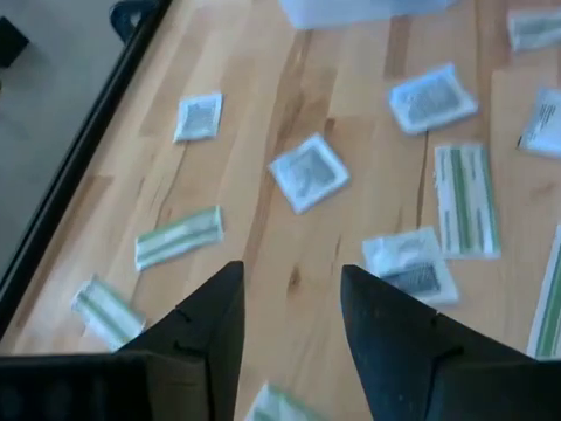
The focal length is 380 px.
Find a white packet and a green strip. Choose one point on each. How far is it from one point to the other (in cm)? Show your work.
White packet: pixel (430, 101), depth ≈ 31.2 cm
Green strip: pixel (560, 278), depth ≈ 22.4 cm
Gap in the image plane ≈ 13.8 cm
Depth gap = 31.2 − 22.4 = 8.8 cm
Distance = √(gap in the image plane² + depth gap²) = √(13.8² + 8.8²) = 16.4 cm
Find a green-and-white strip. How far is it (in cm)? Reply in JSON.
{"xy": [470, 227], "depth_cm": 25.6}
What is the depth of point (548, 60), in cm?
29.3
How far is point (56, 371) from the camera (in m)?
0.035
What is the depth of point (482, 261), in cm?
24.4
